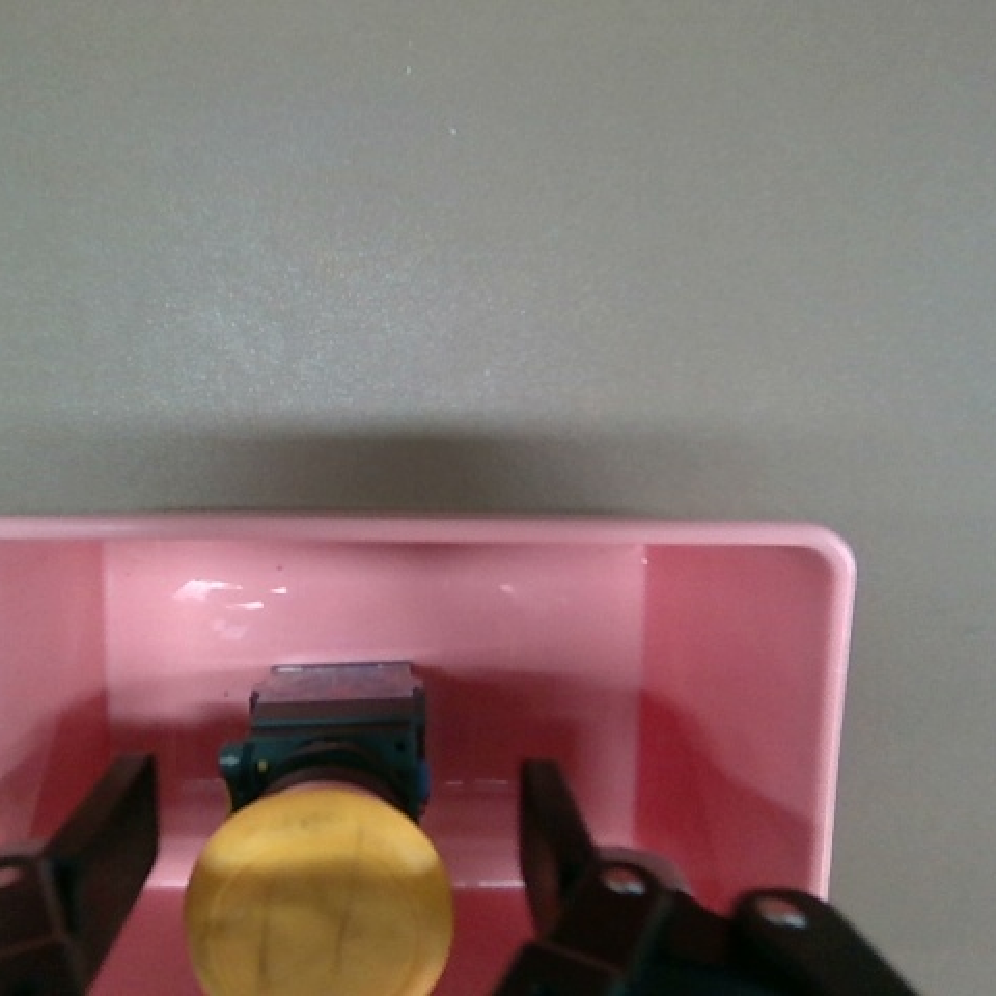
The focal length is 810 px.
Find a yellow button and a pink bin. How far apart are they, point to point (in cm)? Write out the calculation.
Yellow button: pixel (320, 893), depth ≈ 11.2 cm
Pink bin: pixel (667, 658), depth ≈ 18.1 cm
Difference in the image plane ≈ 7.4 cm
Depth difference = 18.1 - 11.2 = 6.9 cm
Straight-line distance = √(difference in the image plane² + depth difference²) = √(7.4² + 6.9²) = 10.1 cm
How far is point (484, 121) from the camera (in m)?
0.18
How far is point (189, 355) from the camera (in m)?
0.18
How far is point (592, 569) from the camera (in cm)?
19.0
